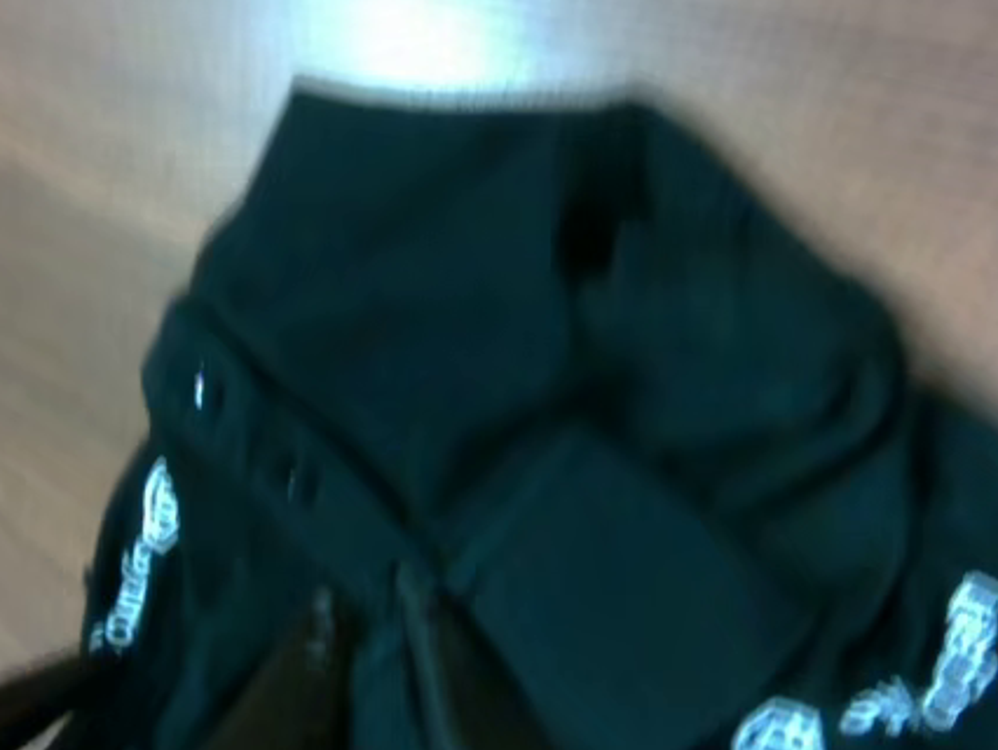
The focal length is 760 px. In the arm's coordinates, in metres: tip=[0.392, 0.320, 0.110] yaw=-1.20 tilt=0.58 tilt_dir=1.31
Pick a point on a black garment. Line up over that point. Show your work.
Black garment: at (544, 416)
Where the gripper would land: (578, 457)
Error right in the image: about -0.010 m
Error up in the image: about 0.008 m
Image right, in the arm's axes = (cos(yaw), sin(yaw)) = (cos(-1.20), sin(-1.20)) = (0.362, -0.932)
Image up, in the arm's axes = (-sin(yaw), cos(yaw)) = (0.932, 0.362)
Move = error right * image right + error up * image up = -0.010 * (0.362, -0.932) + 0.008 * (0.932, 0.362) = (0.004, 0.012) m
Target = tip + move = (0.392, 0.320) + (0.004, 0.012) = (0.396, 0.332) m
Length of the move = sqrt(0.004^2 + 0.012^2) = 0.013 m
Lined up before the move (within 0.02 m)? 0.013 < 0.02, so yes
